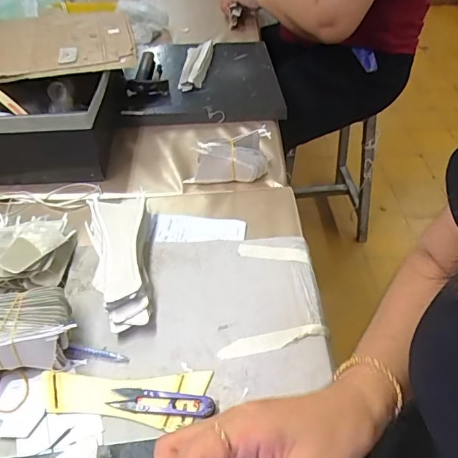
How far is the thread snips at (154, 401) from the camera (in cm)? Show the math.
Opposite edges: (107, 401), (214, 413)
Physical size ~ 10.0 cm
Size in pixels = sqrt((214 - 107)**2 + (413 - 401)**2) = 108 px
Focal length ~ 440 px
Depth = focal length * physical size / size in pixels = 440 * 10.0 / 108 = 40.7 cm
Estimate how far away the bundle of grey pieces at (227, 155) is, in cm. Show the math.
Opposite edges: (184, 183), (269, 132)
Physical size ~ 14.9 cm
Size in pixels = sqrt((269 - 184)**2 + (183 - 132)**2) = 99 px
Depth = focal length * physical size / size in pixels = 440 * 14.9 / 99 = 66.2 cm
